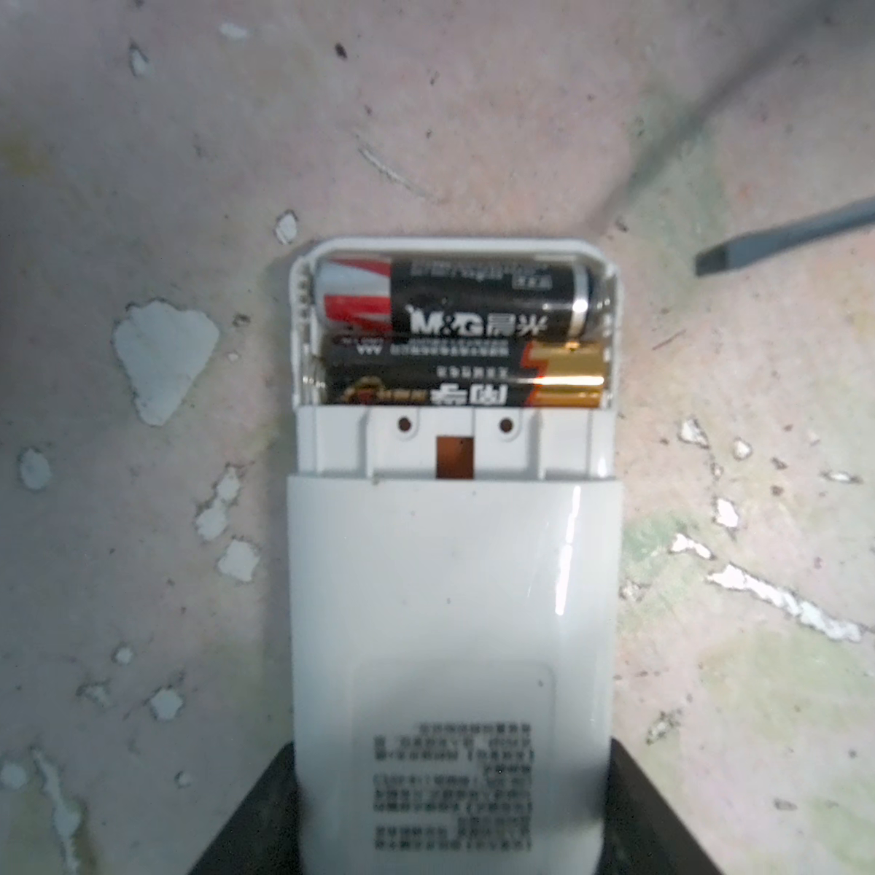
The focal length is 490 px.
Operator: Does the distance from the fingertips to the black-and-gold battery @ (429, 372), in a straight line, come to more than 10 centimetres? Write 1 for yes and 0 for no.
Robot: 0
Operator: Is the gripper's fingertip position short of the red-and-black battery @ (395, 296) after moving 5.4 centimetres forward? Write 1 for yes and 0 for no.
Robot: 0
